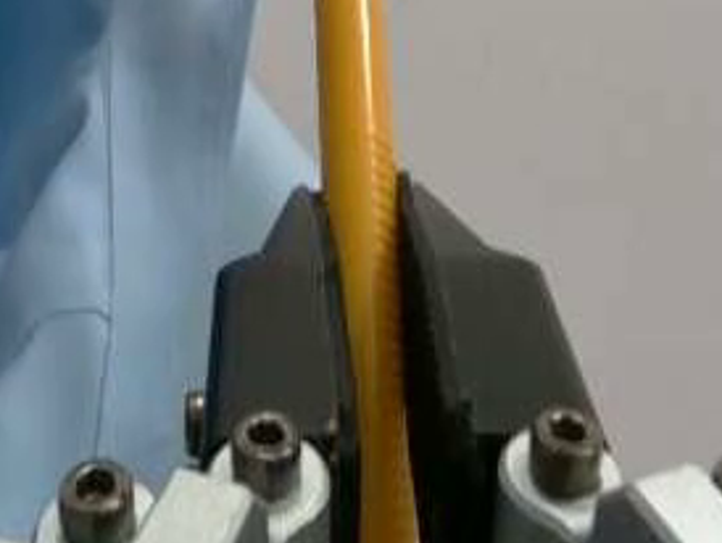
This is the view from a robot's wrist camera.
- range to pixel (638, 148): 58.1 cm
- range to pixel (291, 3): 61.6 cm
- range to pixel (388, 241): 13.1 cm
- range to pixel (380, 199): 13.2 cm
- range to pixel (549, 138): 58.7 cm
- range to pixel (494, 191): 58.3 cm
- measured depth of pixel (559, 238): 57.3 cm
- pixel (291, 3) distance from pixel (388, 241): 50.9 cm
